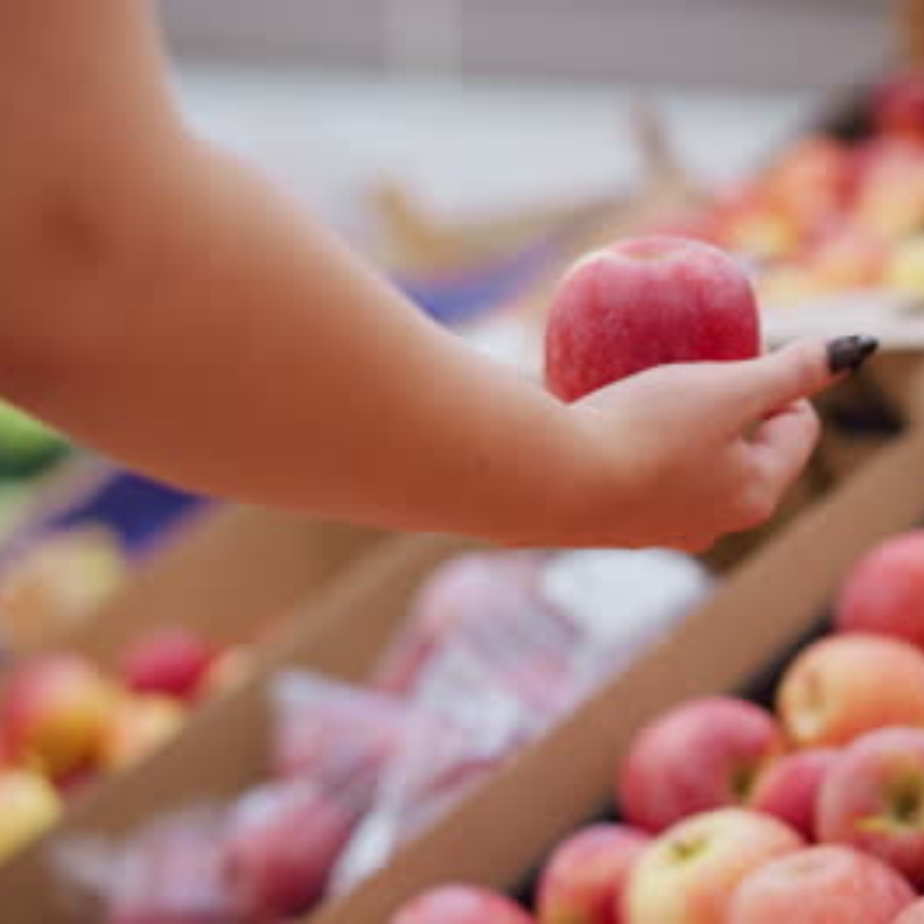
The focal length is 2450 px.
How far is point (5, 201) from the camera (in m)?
0.735
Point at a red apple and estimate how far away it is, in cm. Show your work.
Location: (649, 313)
Edge pixels: (547, 341), (750, 285)
Size in pixels = sqrt((750 - 547)^2 + (341 - 285)^2) = 211 px
Actual size ≈ 7.7 cm
Distance = focal length * actual size / size in pixels = 2450 * 7.7 / 211 = 89.4 cm
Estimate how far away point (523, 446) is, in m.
0.789
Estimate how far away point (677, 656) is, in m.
1.176
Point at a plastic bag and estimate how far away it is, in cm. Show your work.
Location: (512, 673)
Edge pixels: (334, 883), (677, 554)
Size in pixels = sqrt((677 - 334)^2 + (883 - 554)^2) = 475 px
Actual size ≈ 25.1 cm
Distance = focal length * actual size / size in pixels = 2450 * 25.1 / 475 = 129.5 cm
